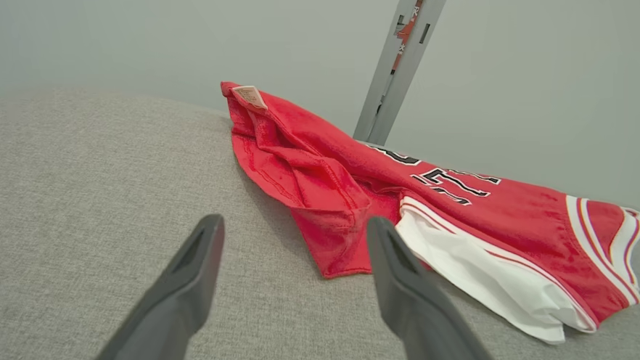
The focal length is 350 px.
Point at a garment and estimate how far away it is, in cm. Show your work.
Location: (527, 245)
Opposite edges: (242, 166), (639, 295)
Size in the image = √((639 - 242)² + (295 - 166)²) = 417 px
Physical size ≈ 33.6 cm
Depth = focal length · physical size / size in the image = 350 · 33.6 / 417 = 28.2 cm
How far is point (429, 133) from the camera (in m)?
0.764
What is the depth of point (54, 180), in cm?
26.2
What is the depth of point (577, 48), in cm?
66.0
